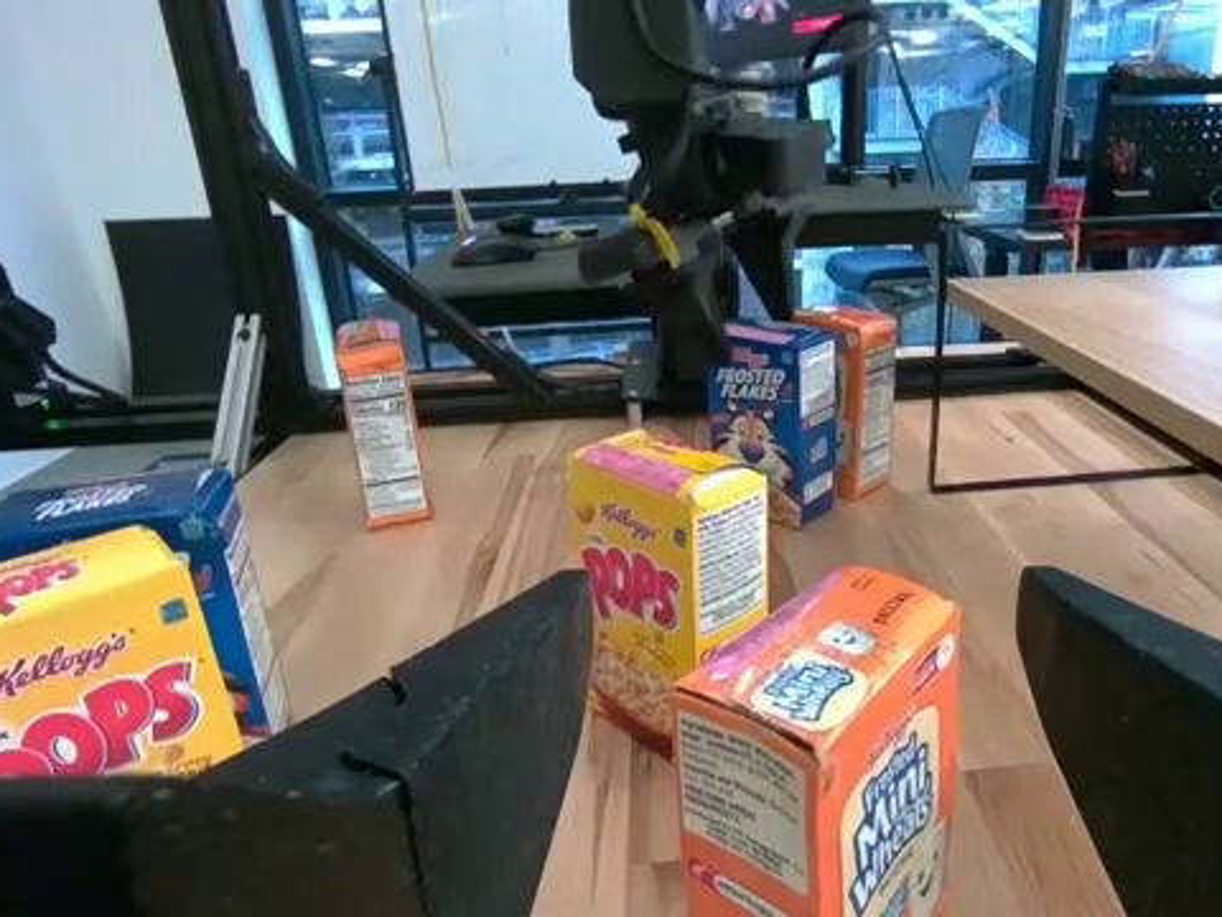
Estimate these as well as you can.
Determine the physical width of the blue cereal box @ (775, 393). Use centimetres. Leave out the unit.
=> 8.1
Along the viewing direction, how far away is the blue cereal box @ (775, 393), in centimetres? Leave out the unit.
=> 50.5
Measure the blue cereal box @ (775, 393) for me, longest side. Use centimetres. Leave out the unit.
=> 13.0
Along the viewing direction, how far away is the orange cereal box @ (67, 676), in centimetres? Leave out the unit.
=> 23.9
